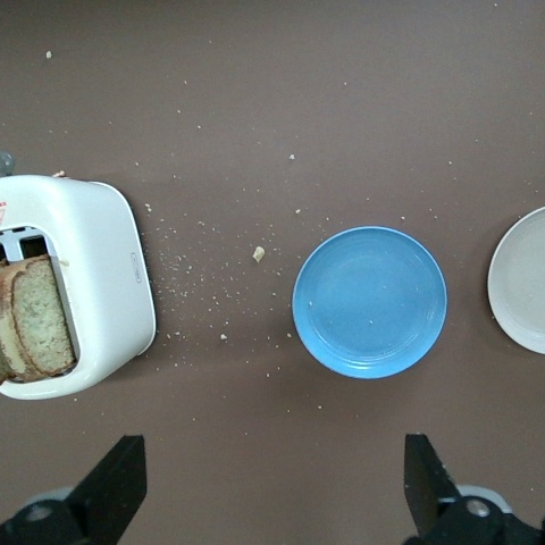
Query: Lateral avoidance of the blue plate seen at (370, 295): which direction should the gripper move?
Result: left
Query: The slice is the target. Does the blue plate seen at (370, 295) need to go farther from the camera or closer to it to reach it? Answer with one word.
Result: closer
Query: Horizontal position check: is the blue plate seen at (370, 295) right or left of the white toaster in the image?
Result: right
